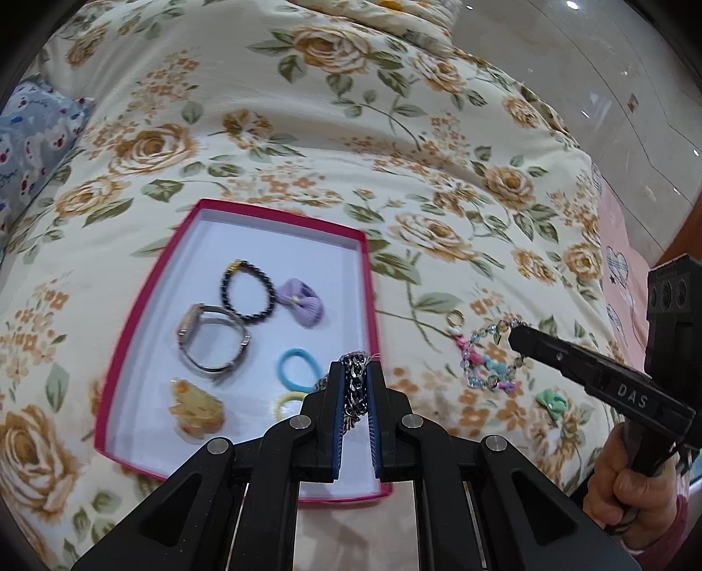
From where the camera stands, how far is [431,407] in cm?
22.8

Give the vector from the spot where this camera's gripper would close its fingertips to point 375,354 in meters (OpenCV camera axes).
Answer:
(0.017, 0.011, 0.098)

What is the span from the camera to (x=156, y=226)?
0.882ft

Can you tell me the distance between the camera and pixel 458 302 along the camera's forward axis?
1.120 ft

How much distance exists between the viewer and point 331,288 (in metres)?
0.287

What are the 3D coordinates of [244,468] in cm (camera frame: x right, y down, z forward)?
(-3.1, 4.7, 6.1)

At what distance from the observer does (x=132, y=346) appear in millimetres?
162

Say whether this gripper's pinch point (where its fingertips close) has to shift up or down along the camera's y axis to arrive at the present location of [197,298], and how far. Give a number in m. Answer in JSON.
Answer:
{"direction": "up", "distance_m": 0.037}

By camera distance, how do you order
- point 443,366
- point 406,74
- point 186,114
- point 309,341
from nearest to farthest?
1. point 309,341
2. point 443,366
3. point 186,114
4. point 406,74

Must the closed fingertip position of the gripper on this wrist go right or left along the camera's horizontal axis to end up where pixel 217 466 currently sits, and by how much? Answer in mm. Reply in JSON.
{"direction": "left", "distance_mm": 37}

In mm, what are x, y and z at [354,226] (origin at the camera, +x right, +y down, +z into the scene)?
(-1, -107, 380)

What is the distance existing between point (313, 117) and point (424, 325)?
44.1 cm

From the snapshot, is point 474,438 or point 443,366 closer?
point 474,438

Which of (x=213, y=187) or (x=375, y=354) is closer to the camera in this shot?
(x=375, y=354)

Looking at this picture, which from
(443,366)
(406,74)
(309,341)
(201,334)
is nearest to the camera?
(201,334)

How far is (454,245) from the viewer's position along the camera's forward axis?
420mm

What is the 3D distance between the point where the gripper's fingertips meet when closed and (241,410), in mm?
110

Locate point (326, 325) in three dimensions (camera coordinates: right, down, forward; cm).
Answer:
(-2.7, 2.4, 25.7)

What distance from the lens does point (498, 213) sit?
0.594m

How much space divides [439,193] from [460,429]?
18.41 inches

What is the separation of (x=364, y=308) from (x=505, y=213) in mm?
568

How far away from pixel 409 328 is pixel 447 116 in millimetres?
541

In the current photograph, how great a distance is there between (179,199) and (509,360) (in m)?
0.507

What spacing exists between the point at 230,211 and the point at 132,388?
224 millimetres

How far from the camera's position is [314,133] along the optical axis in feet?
1.522

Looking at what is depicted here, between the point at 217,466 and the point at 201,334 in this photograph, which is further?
the point at 201,334

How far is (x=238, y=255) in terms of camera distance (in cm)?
27.1
